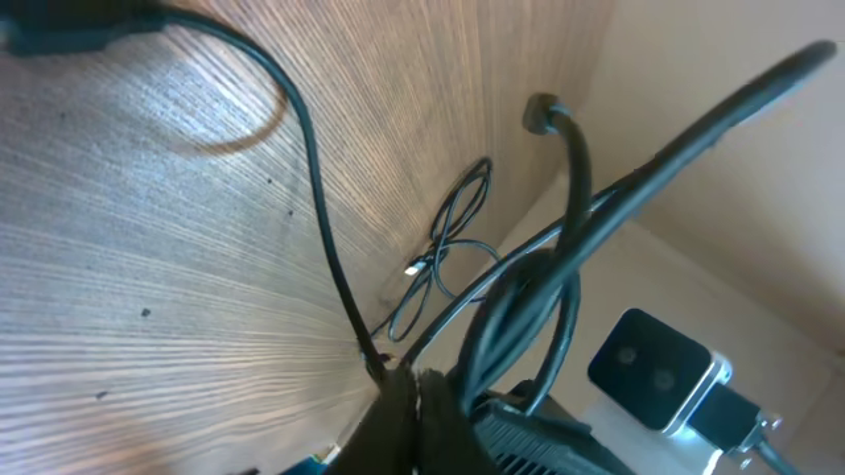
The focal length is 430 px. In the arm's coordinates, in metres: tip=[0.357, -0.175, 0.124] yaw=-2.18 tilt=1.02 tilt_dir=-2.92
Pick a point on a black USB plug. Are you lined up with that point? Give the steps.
Black USB plug: at (54, 27)
Going straight down, the gripper lands at: (94, 100)
Error right in the picture ≈ 0.005 m (as if seen from straight overhead; perspective puts the point's pixel left of the landing spot)
Error up in the picture ≈ 0.023 m
Picture right, in the arm's axes = (cos(yaw), sin(yaw)) = (cos(-2.18), sin(-2.18)) = (-0.572, -0.820)
Picture up, in the arm's axes = (-sin(yaw), cos(yaw)) = (0.820, -0.572)
Move = error right × picture right + error up × picture up = 0.005 × (-0.572, -0.820) + 0.023 × (0.820, -0.572) = (0.016, -0.017) m
Target = tip + move = (0.357, -0.175) + (0.016, -0.017) = (0.373, -0.192) m
Length of the move = √(0.016² + (-0.017)²) = 0.023 m
Lined up (within 0.02 m)? 0.023 ≥ 0.02, so no
